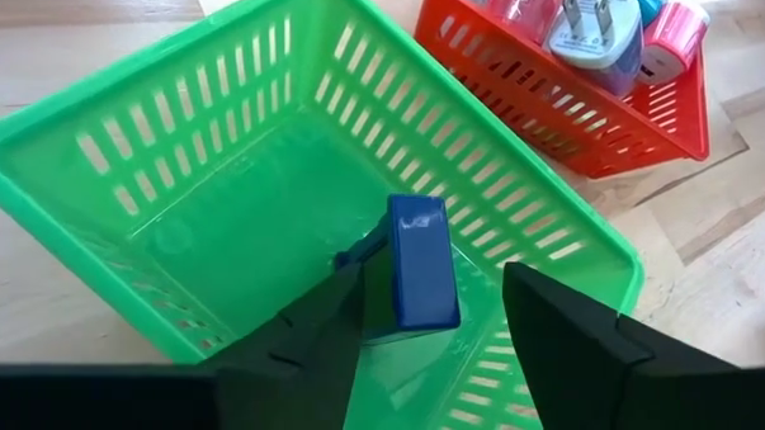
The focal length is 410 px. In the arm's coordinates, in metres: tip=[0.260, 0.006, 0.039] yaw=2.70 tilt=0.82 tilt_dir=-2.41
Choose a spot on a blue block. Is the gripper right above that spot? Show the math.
Blue block: pixel (419, 264)
Where the gripper would land: (437, 277)
Error right in the picture ≈ -0.008 m
Error up in the picture ≈ 0.002 m
Picture right, in the arm's axes = (cos(yaw), sin(yaw)) = (cos(2.70), sin(2.70)) = (-0.904, 0.427)
Picture up, in the arm's axes = (-sin(yaw), cos(yaw)) = (-0.427, -0.904)
Move = error right × picture right + error up × picture up = -0.008 × (-0.904, 0.427) + 0.002 × (-0.427, -0.904) = (0.006, -0.005) m
Goal = tip + move = (0.260, 0.006) + (0.006, -0.005) = (0.266, 0.001) m
Distance to move = √(0.006² + (-0.005)²) = 0.008 m
Lined up (within 0.02 m)? 0.008 < 0.02, so yes
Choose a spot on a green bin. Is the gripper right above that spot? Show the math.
Green bin: pixel (180, 215)
Where the gripper would land: (437, 277)
Error right in the picture ≈ -0.070 m
Error up in the picture ≈ 0.027 m
Picture right, in the arm's axes = (cos(yaw), sin(yaw)) = (cos(2.70), sin(2.70)) = (-0.904, 0.427)
Picture up, in the arm's axes = (-sin(yaw), cos(yaw)) = (-0.427, -0.904)
Move = error right × picture right + error up × picture up = -0.070 × (-0.904, 0.427) + 0.027 × (-0.427, -0.904) = (0.052, -0.054) m
Goal = tip + move = (0.260, 0.006) + (0.052, -0.054) = (0.312, -0.048) m
Distance to move = √(0.052² + (-0.054)²) = 0.075 m
Lined up (within 0.02 m)? 0.075 ≥ 0.02, so no
